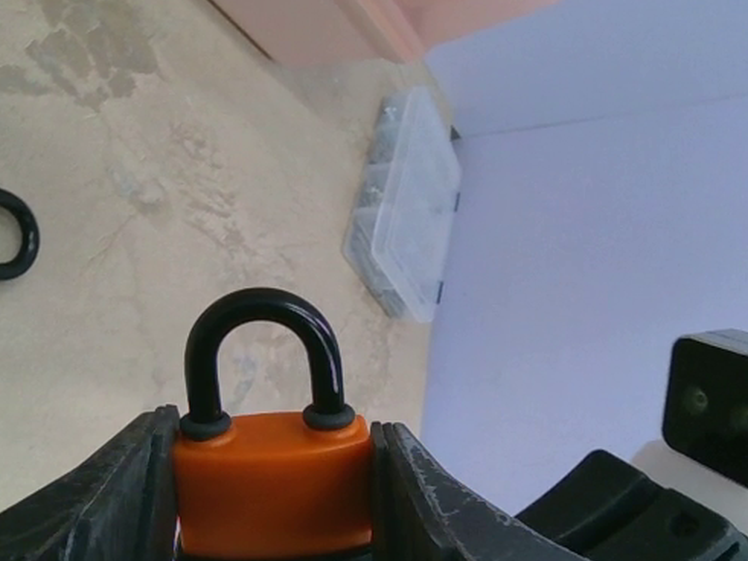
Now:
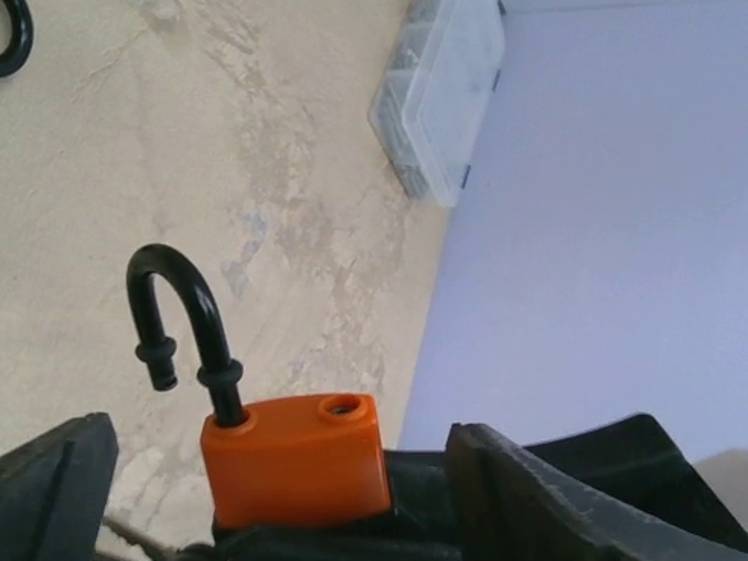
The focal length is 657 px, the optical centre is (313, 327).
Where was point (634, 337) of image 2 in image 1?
[621, 426]
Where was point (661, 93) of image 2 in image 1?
[610, 197]
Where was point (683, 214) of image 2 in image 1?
[647, 304]
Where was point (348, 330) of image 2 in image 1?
hidden
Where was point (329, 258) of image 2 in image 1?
hidden
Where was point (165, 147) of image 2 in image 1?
[158, 310]
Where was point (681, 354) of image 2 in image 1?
hidden
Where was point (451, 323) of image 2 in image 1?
[446, 429]
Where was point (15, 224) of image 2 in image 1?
[29, 399]
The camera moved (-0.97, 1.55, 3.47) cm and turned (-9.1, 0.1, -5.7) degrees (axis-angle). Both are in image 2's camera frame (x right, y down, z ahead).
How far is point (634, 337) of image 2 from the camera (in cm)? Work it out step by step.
Match in image 1: (621, 426)
Lens distortion: small
Corrected for the turn = (621, 426) rotated by (9.1, -0.1, 5.7) degrees = (609, 351)
Shift in x = 609 − 634 = -25 px
Pixels from centre = 609 − 313 = 296 px
Depth = (focal length × move right − pixels from centre × move ahead) ÷ shift = (657 × (-0.97) − 296 × 3.47) ÷ (-25) = (-637.29 − 1027.12) ÷ (-25) = -1664.41 ÷ (-25) = 66.6 cm
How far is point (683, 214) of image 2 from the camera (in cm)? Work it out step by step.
Match in image 1: (647, 304)
Lens distortion: small
Corrected for the turn = (647, 304) rotated by (9.1, -0.1, 5.7) degrees = (656, 232)
Shift in x = 656 − 683 = -27 px
Pixels from centre = 656 − 313 = 343 px
Depth = (focal length × move right − pixels from centre × move ahead) ÷ shift = (657 × (-0.97) − 343 × 3.47) ÷ (-27) = (-637.29 − 1190.21) ÷ (-27) = -1827.5 ÷ (-27) = 67.7 cm
